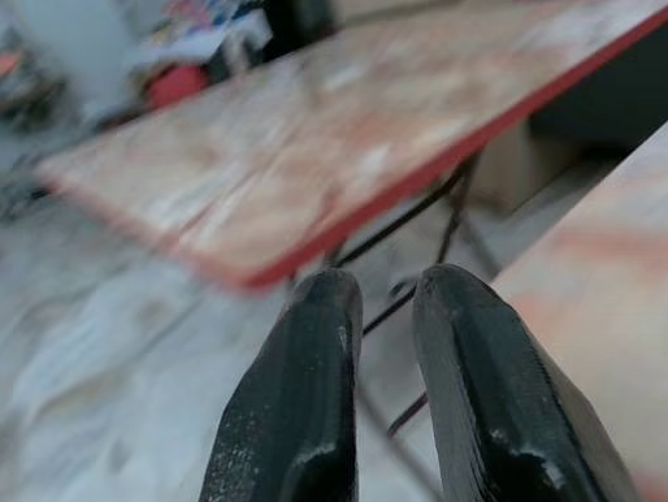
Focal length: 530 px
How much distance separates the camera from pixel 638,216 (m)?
approximately 0.271 meters
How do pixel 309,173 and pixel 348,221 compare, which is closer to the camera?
pixel 348,221
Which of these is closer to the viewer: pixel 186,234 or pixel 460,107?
pixel 186,234
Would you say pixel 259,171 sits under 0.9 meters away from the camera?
yes
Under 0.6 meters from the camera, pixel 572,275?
yes
